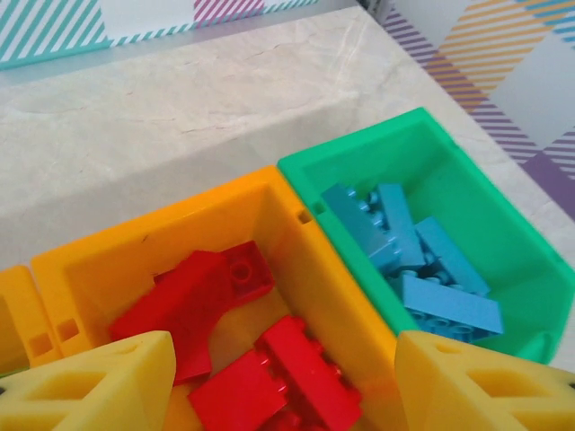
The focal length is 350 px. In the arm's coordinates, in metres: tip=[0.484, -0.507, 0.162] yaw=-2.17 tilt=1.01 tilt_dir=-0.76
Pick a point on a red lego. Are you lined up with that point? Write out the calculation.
Red lego: at (243, 395)
Where the gripper would land if it went straight down: (238, 385)
Gap right in the picture ≈ 0.003 m
Gap up in the picture ≈ -0.004 m
Picture right, in the arm's axes = (cos(yaw), sin(yaw)) = (cos(-2.17), sin(-2.17)) = (-0.564, -0.826)
Picture up, in the arm's axes = (-sin(yaw), cos(yaw)) = (0.826, -0.564)
Move = gap right · picture right + gap up · picture up = 0.003 · (-0.564, -0.826) + (-0.004) · (0.826, -0.564) = (-0.005, 0.000) m
Target = tip + move = (0.484, -0.507) + (-0.005, 0.000) = (0.479, -0.507) m
Length of the move = √((-0.005)² + 0.000²) = 0.005 m
Lined up (within 0.02 m)? 0.005 < 0.02, so yes
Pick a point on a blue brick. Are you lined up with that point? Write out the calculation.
Blue brick: at (382, 250)
Where the gripper would land if it went straight down: (238, 385)
Gap right in the picture ≈ 0.080 m
Gap up in the picture ≈ 0.073 m
Picture right, in the arm's axes = (cos(yaw), sin(yaw)) = (cos(-2.17), sin(-2.17)) = (-0.564, -0.826)
Picture up, in the arm's axes = (-sin(yaw), cos(yaw)) = (0.826, -0.564)
Move = gap right · picture right + gap up · picture up = 0.080 · (-0.564, -0.826) + 0.073 · (0.826, -0.564) = (0.015, -0.107) m
Target = tip + move = (0.484, -0.507) + (0.015, -0.107) = (0.499, -0.614) m
Length of the move = √(0.015² + (-0.107)²) = 0.108 m
Lined up (within 0.02 m)? 0.108 ≥ 0.02, so no
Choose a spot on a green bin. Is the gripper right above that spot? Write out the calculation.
Green bin: at (406, 150)
Where the gripper would land if it went straight down: (238, 385)
Gap right in the picture ≈ 0.104 m
Gap up in the picture ≈ 0.145 m
Picture right, in the arm's axes = (cos(yaw), sin(yaw)) = (cos(-2.17), sin(-2.17)) = (-0.564, -0.826)
Picture up, in the arm's axes = (-sin(yaw), cos(yaw)) = (0.826, -0.564)
Move = gap right · picture right + gap up · picture up = 0.104 · (-0.564, -0.826) + 0.145 · (0.826, -0.564) = (0.061, -0.168) m
Target = tip + move = (0.484, -0.507) + (0.061, -0.168) = (0.545, -0.675) m
Length of the move = √(0.061² + (-0.168)²) = 0.179 m
Lined up (within 0.02 m)? 0.179 ≥ 0.02, so no
